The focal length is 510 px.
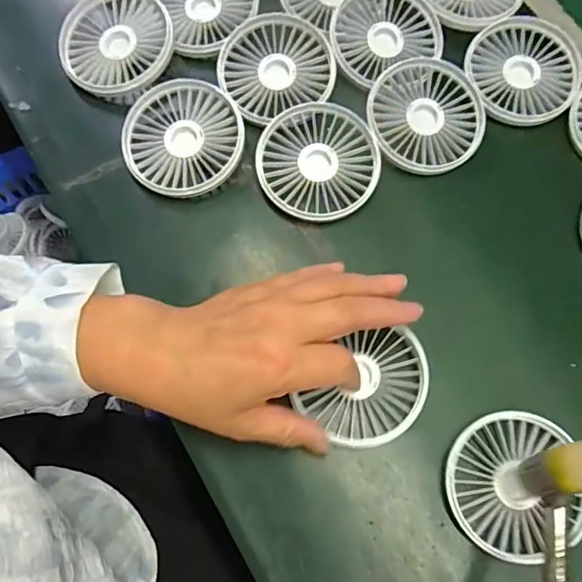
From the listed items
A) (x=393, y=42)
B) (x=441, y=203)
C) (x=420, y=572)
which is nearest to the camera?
(x=420, y=572)

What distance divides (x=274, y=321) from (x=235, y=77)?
8.84 inches

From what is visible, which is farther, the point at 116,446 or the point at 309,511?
the point at 116,446

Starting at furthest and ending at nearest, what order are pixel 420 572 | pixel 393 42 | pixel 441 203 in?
1. pixel 393 42
2. pixel 441 203
3. pixel 420 572

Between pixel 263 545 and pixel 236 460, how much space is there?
0.054m

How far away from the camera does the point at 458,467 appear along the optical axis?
0.307 meters

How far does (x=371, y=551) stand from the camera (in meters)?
0.298

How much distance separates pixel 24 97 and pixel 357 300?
0.996ft

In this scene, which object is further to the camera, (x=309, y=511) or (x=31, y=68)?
(x=31, y=68)

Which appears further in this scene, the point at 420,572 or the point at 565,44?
the point at 565,44

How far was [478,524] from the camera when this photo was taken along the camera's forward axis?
29.6 cm

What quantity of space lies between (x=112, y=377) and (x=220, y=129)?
0.673 feet

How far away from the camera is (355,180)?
1.239ft

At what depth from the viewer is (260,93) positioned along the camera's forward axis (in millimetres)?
409

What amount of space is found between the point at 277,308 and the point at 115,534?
0.222 meters

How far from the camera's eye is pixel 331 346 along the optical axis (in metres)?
0.291

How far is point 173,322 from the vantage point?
29.0 cm

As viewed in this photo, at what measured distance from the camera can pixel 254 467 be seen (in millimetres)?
318

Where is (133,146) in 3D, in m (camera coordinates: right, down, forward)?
(-0.114, -0.104, 0.390)

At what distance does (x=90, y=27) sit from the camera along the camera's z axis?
418mm

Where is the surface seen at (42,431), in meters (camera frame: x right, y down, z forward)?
(-0.220, 0.125, 0.453)

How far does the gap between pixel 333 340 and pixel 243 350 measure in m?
0.054

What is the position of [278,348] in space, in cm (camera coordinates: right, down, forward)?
(-0.7, 3.1, 27.4)
